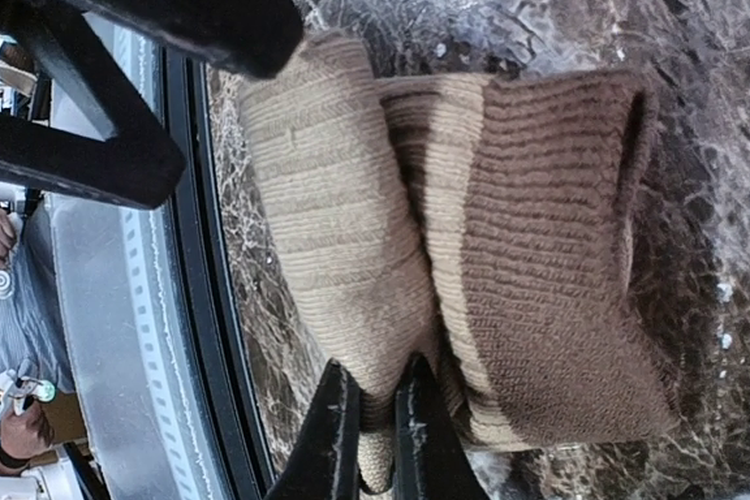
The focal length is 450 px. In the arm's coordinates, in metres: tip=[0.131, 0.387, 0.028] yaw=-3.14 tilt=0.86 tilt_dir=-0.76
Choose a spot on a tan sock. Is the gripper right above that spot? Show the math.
Tan sock: at (524, 171)
Spot straight below the gripper: (379, 383)
Offset right in the image ≈ 0.025 m
Offset up in the image ≈ 0.039 m
Image right, in the arm's axes = (cos(yaw), sin(yaw)) = (cos(-3.14), sin(-3.14)) = (-1.000, -0.002)
Image up, in the arm's axes = (-sin(yaw), cos(yaw)) = (0.002, -1.000)
Move = offset right · image right + offset up · image up = 0.025 · (-1.000, -0.002) + 0.039 · (0.002, -1.000) = (-0.025, -0.039) m
New position = tip + move = (0.131, 0.387) + (-0.025, -0.039) = (0.106, 0.348) m
Distance to move = √((-0.025)² + (-0.039)²) = 0.046 m
Lined up (within 0.02 m)? 0.046 ≥ 0.02, so no
